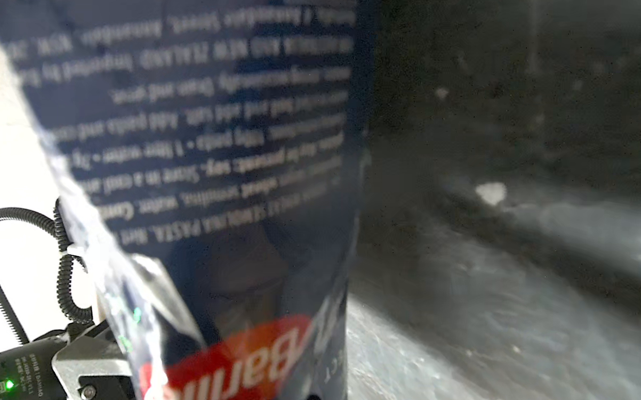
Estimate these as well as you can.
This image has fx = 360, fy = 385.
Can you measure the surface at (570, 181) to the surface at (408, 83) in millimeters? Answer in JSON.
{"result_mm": 46}
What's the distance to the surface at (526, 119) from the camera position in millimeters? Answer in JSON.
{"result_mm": 87}
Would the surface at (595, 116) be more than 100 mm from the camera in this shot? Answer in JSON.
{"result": false}
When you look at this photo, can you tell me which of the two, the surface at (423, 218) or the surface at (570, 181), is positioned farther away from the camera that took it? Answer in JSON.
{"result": "surface at (423, 218)"}
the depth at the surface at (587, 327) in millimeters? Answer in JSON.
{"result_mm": 94}
